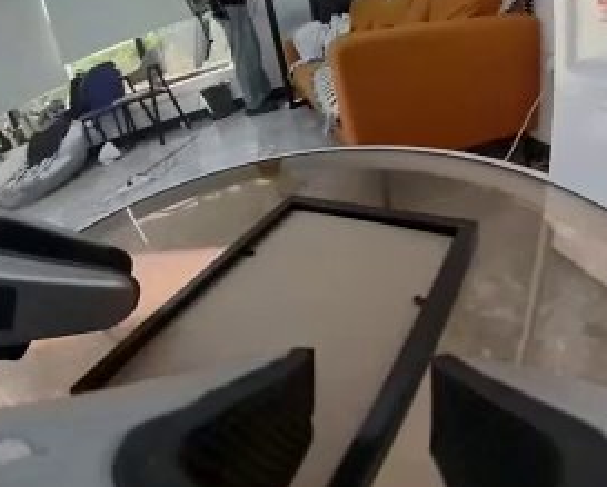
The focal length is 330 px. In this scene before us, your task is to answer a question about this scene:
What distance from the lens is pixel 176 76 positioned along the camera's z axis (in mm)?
3020

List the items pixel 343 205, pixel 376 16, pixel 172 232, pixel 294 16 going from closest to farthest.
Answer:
pixel 343 205 → pixel 172 232 → pixel 376 16 → pixel 294 16

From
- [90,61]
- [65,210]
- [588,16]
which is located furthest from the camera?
[90,61]

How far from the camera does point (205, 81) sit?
2923mm

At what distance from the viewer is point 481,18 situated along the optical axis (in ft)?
2.459

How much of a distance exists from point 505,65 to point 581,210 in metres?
0.909

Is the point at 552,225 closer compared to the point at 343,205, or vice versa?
the point at 552,225

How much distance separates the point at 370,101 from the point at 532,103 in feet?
1.926

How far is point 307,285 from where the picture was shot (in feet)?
0.662

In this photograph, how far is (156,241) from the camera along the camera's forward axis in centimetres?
31.7

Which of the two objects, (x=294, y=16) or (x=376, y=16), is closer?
(x=376, y=16)

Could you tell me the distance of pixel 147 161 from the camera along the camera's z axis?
2384 millimetres

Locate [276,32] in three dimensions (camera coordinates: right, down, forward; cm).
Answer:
(-23.4, -145.6, 207.0)

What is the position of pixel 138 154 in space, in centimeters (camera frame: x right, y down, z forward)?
(-136.0, -68.2, 261.1)

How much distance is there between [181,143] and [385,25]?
181.3cm

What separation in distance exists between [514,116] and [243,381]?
45.79 inches

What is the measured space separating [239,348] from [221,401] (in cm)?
10.3

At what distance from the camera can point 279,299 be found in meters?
0.200

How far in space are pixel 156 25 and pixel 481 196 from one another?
3.532 m

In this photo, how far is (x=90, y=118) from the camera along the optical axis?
273.8cm

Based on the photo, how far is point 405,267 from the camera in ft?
0.614

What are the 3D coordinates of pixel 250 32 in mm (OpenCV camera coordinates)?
(-474, -1625, 2323)

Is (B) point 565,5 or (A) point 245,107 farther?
(A) point 245,107
